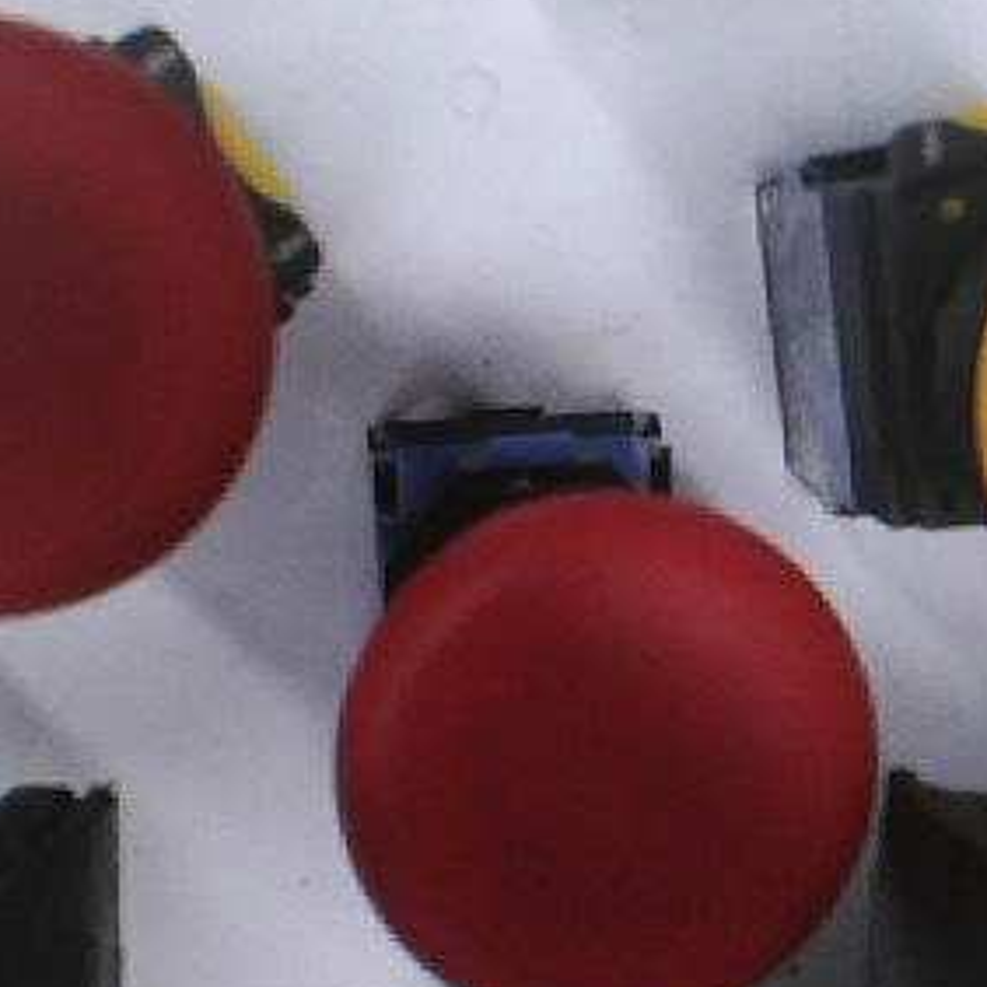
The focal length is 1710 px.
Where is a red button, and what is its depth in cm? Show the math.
Pixel: (607, 743)
Endpoints: (341, 761), (873, 761)
Apparent span = 873 − 341 = 532 px
Real span ≈ 3.7 cm
Distance = focal length × real span / apparent span = 1710 × 3.7 / 532 = 11.9 cm
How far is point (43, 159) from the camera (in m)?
0.107
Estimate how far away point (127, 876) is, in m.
0.194
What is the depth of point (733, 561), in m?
0.118
